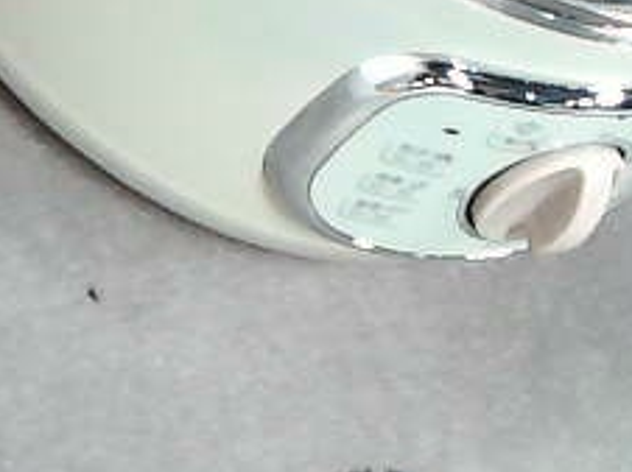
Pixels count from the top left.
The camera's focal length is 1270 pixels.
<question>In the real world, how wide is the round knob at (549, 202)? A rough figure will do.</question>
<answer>Maybe 0.03 meters.</answer>
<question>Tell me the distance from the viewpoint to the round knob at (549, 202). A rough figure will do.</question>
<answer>The round knob at (549, 202) sits about 0.30 meters away.</answer>
